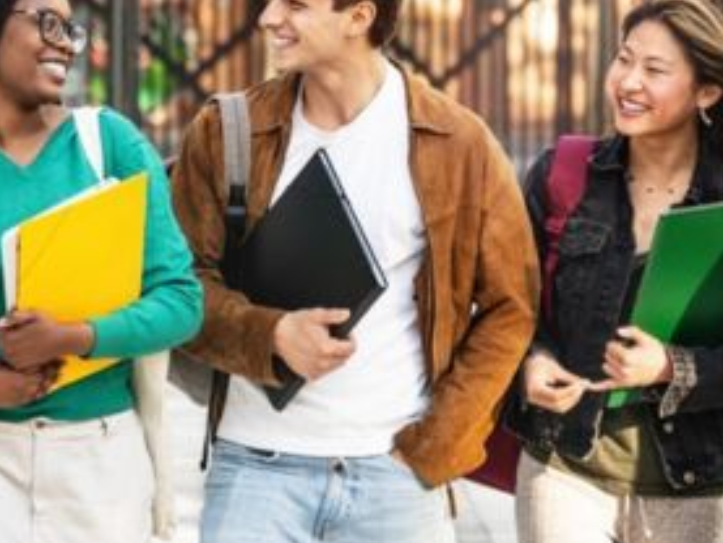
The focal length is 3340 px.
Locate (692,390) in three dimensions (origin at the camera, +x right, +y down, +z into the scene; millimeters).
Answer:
(569, 204, 5720)

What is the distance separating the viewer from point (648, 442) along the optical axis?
5.83 metres

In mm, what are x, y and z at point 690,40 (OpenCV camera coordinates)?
(577, -406, 5847)

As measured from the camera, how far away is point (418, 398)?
5.44 m

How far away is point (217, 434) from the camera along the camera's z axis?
550 cm

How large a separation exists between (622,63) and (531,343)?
533mm

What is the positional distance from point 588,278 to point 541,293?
4.1 inches

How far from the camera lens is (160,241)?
17.0ft

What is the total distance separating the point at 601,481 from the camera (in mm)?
5819

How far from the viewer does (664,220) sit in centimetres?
550

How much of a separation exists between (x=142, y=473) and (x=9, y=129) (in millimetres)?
582

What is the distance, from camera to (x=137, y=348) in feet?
16.6

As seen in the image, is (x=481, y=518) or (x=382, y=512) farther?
(x=481, y=518)

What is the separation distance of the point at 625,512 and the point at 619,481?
6cm

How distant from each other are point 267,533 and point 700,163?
1.14 metres

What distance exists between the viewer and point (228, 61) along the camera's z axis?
39.9m

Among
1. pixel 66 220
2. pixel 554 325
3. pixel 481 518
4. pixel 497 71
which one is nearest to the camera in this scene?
pixel 66 220

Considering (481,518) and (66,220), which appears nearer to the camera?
(66,220)

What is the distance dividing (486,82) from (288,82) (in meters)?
34.0

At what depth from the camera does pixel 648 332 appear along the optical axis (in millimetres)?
5710

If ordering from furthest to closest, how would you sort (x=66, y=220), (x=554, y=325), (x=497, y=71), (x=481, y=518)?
1. (x=497, y=71)
2. (x=481, y=518)
3. (x=554, y=325)
4. (x=66, y=220)

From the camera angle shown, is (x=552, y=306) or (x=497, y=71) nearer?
(x=552, y=306)

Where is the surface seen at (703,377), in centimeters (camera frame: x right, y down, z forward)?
(59, 18, 572)
